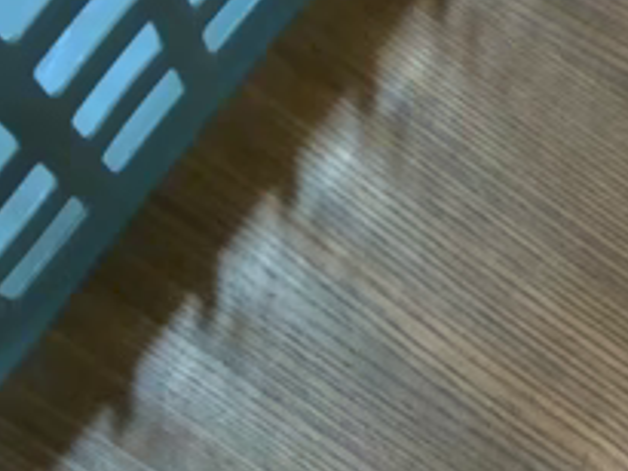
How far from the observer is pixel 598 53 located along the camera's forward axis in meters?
0.29

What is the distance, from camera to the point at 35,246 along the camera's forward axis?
0.784ft

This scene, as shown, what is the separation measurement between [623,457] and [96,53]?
0.16m

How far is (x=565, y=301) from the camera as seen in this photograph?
0.890ft

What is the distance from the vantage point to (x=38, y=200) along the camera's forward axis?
0.23 m

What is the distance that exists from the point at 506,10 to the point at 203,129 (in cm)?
9.5

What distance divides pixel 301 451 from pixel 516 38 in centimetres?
13.6

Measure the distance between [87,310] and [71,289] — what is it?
1.5cm

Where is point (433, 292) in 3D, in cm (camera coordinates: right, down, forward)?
(3.3, 1.6, 27.9)

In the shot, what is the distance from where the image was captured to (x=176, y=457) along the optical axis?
0.905ft

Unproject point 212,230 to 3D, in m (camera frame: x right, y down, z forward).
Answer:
(-0.026, -0.001, 0.295)

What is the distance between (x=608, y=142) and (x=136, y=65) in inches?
5.19

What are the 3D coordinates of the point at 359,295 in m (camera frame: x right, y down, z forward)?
(0.013, 0.017, 0.282)

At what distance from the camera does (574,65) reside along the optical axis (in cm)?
29.5

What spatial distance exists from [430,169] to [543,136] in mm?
34

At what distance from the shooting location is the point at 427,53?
0.30m

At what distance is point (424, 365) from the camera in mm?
272

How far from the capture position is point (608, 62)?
0.29 meters
